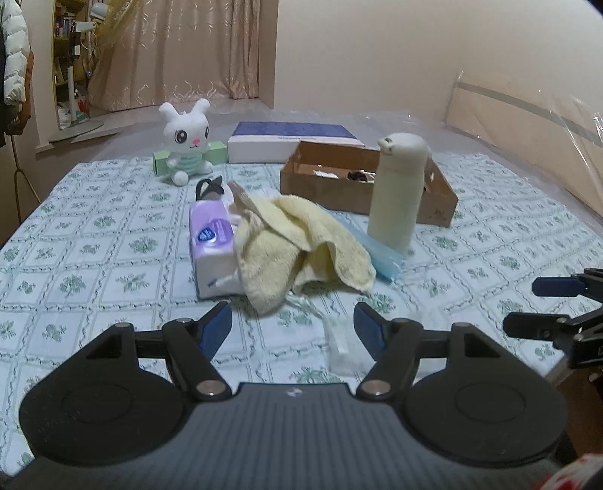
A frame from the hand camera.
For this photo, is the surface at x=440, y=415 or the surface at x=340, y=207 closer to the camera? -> the surface at x=440, y=415
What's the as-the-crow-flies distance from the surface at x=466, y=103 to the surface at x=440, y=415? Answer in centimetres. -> approx. 204 cm
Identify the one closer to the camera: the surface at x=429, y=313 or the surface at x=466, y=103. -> the surface at x=429, y=313
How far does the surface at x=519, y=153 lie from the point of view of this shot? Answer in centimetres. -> approx. 114 cm
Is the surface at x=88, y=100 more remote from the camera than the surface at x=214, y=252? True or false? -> true
